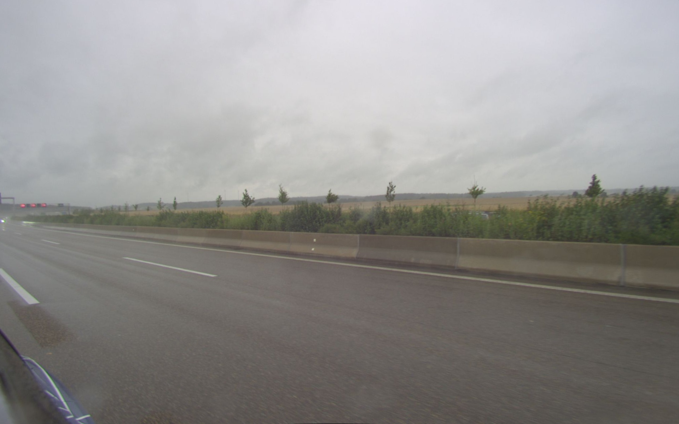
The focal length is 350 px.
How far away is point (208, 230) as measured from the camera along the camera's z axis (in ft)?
61.9

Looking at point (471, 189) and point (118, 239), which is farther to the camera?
point (471, 189)

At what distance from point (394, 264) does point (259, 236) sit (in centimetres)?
713

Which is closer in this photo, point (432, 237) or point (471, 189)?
point (432, 237)

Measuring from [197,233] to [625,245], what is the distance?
18.4 metres

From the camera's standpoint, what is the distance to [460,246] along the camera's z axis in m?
9.62

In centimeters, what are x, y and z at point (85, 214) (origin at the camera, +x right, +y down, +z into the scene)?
(-2817, 39, 3997)

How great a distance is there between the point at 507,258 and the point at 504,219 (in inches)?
44.5

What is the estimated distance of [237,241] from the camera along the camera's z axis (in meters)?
16.9

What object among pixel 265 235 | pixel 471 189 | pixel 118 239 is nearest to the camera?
pixel 265 235

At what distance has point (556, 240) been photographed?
8404 millimetres

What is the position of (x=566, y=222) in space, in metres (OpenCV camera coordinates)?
(5.59, 0.27, 8.48)

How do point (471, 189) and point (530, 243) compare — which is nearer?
point (530, 243)

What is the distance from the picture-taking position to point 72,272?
31.8ft

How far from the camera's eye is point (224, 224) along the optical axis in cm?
1846

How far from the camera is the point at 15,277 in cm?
894

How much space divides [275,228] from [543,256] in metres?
10.8

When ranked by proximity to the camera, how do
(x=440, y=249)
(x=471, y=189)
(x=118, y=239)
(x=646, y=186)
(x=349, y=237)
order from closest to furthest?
(x=646, y=186) → (x=440, y=249) → (x=349, y=237) → (x=118, y=239) → (x=471, y=189)

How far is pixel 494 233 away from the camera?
372 inches

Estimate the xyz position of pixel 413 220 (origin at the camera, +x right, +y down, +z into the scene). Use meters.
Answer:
(2.58, 0.30, 11.43)

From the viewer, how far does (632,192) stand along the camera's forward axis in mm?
8012

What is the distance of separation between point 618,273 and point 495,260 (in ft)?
7.94

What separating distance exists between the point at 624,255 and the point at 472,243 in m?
3.14
